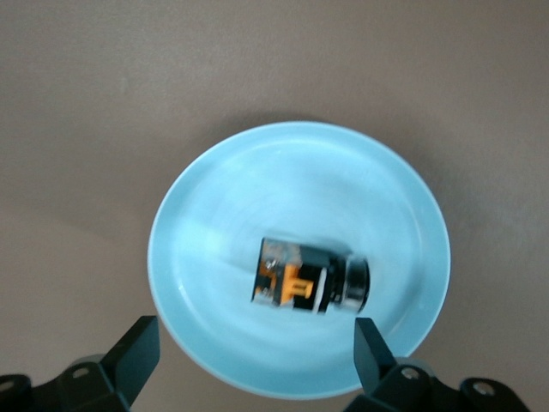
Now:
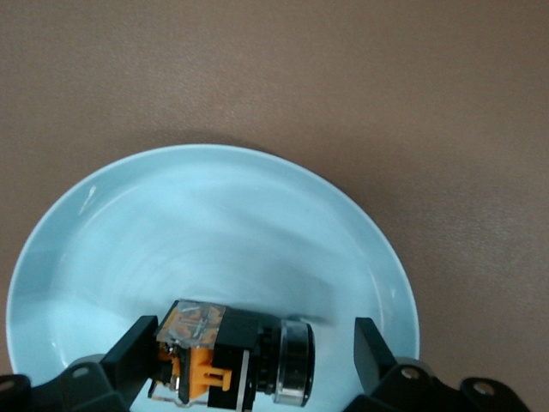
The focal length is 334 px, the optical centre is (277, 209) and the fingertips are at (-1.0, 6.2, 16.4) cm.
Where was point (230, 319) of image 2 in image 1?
[306, 251]
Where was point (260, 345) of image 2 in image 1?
[333, 265]
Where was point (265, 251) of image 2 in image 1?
[330, 200]
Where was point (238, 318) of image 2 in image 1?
[312, 251]
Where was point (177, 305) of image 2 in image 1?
[265, 241]
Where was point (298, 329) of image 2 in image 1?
[358, 260]
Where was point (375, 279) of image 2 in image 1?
[418, 223]
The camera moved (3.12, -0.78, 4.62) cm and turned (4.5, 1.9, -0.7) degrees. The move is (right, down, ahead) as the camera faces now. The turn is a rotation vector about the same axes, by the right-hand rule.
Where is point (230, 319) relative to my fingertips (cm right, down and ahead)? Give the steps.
Same point in image 1: (306, 251)
Lens distortion: small
Without the rotation = (306, 251) rotated by (-4.5, -1.9, 0.7) degrees = (294, 278)
Parallax in x = 294 - 230 = 64 px
Pixels from centre = 294 - 277 = 17 px
Depth = (focal length * move right - pixels from centre * move ahead) / parallax = (334 * 3.12 - 17 * 4.62) / 64 = (1042.08 - 78.54) / 64 = 963.54 / 64 = 15.1 cm
Right of the camera = (x - centre x) * depth / focal length = (230 - 277) * 15.1 / 334 = -2.1 cm
Down from the camera = (y - centre y) * depth / focal length = (319 - 209) * 15.1 / 334 = 5.0 cm
From the fingertips = (right, down, depth) - fingertips = (-2.1, 5.0, 15.1) - (-1.0, 6.2, 16.4) = (-1.1, -1.2, -1.3) cm
Between the fingers? maybe
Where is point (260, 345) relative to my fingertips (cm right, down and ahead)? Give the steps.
Same point in image 1: (333, 265)
Lens distortion: small
Without the rotation = (333, 265) rotated by (-4.5, -1.9, 0.7) degrees = (322, 293)
Parallax in x = 322 - 260 = 62 px
Pixels from centre = 322 - 277 = 45 px
Depth = (focal length * move right - pixels from centre * move ahead) / parallax = (334 * 3.12 - 45 * 4.62) / 62 = (1042.08 - 207.9) / 62 = 834.18 / 62 = 13.5 cm
Right of the camera = (x - centre x) * depth / focal length = (260 - 277) * 13.5 / 334 = -0.7 cm
Down from the camera = (y - centre y) * depth / focal length = (345 - 209) * 13.5 / 334 = 5.5 cm
From the fingertips = (right, down, depth) - fingertips = (-0.7, 5.5, 13.5) - (-1.0, 6.2, 16.4) = (0.3, -0.7, -2.9) cm
Between the fingers? maybe
